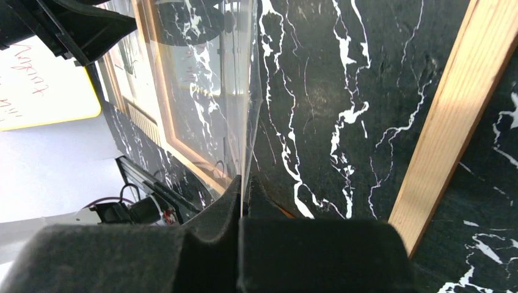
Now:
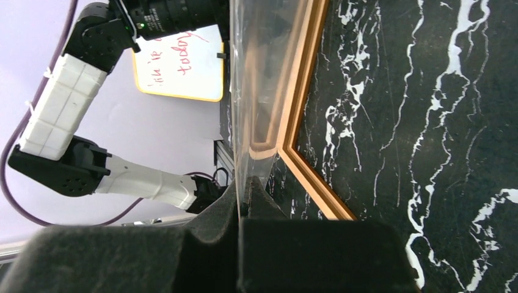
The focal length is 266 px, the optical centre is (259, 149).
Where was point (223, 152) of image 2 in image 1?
[129, 167]
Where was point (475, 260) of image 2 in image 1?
[343, 189]
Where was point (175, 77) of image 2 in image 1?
[33, 101]
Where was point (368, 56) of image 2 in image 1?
[199, 18]
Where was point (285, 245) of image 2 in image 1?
on the gripper
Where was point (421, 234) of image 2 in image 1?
[300, 181]
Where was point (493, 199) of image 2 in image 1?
[335, 126]
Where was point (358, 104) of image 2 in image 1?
[210, 72]
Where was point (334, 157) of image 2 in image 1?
[212, 134]
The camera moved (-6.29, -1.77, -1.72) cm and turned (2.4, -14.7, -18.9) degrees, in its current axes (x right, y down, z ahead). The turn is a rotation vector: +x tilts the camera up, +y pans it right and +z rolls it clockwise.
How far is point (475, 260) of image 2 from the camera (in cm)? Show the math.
Same point in image 1: (343, 189)
Lens distortion: small
Without the rotation = (343, 189) rotated by (-2.4, 14.7, 18.9) degrees = (404, 246)
Shift in x = 404 - 475 = -71 px
Pixels from centre = 404 - 259 = 145 px
Depth = (focal length × move right - pixels from centre × move ahead) / shift = (266 × (-6.29) - 145 × (-1.72)) / (-71) = (-1673.14 - (-249.4)) / (-71) = -1423.74 / (-71) = 20.1 cm
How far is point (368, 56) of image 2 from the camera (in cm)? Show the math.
Same point in image 1: (199, 18)
Lens distortion: small
Without the rotation = (199, 18) rotated by (-2.4, 14.7, 18.9) degrees = (310, 31)
Shift in x = 310 - 368 = -58 px
Pixels from centre = 310 - 259 = 51 px
Depth = (focal length × move right - pixels from centre × move ahead) / shift = (266 × (-6.29) - 51 × (-1.72)) / (-58) = (-1673.14 - (-87.72)) / (-58) = -1585.42 / (-58) = 27.3 cm
